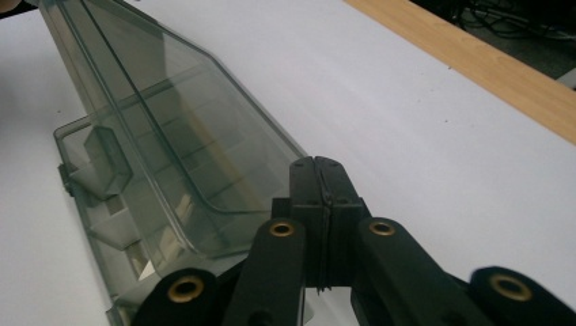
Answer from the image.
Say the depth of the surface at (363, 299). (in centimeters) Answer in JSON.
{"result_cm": 7.0}

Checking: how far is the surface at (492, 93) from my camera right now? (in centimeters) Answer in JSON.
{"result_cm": 31.5}

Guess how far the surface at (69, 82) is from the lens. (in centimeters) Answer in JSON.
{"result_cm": 31.3}

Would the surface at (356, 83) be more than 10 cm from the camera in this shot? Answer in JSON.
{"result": true}

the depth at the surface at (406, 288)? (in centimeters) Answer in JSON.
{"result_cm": 5.2}

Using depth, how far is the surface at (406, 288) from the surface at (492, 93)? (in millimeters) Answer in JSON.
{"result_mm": 344}

